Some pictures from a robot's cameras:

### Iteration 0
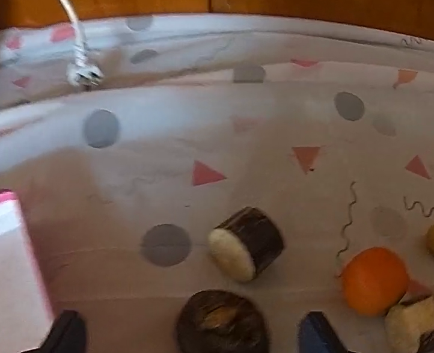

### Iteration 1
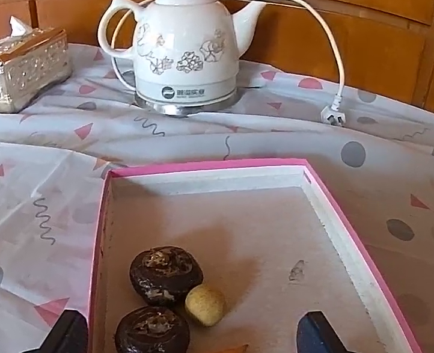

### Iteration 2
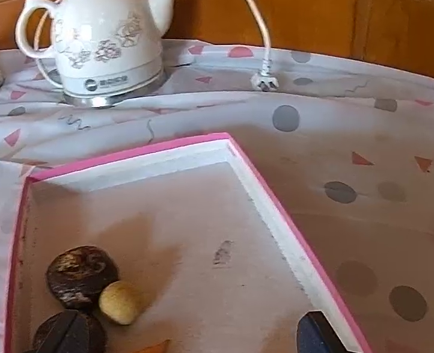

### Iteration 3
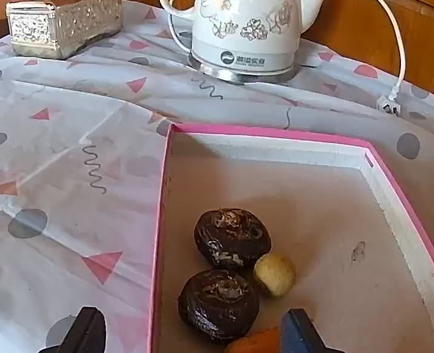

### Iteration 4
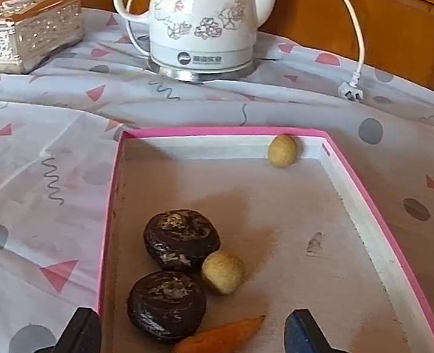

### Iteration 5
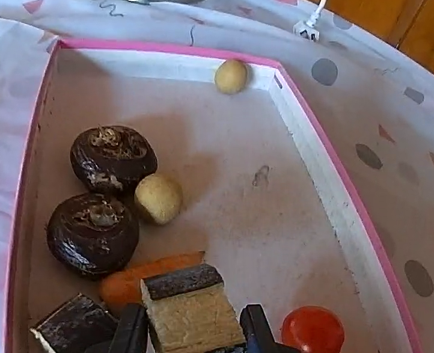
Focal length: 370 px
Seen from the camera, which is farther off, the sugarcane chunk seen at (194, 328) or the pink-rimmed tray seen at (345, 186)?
the pink-rimmed tray
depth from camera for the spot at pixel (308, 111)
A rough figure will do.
0.27 meters
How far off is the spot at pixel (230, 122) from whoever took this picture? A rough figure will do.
0.27 meters
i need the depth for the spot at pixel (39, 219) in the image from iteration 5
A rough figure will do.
0.17 meters
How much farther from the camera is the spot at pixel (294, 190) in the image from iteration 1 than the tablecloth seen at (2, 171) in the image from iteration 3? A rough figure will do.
0.07 meters
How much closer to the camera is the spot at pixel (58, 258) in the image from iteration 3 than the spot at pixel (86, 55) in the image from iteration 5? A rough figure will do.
0.04 meters
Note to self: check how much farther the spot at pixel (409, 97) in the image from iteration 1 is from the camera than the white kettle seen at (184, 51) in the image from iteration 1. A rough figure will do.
0.08 meters
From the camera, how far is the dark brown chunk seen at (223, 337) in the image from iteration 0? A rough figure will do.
0.16 meters
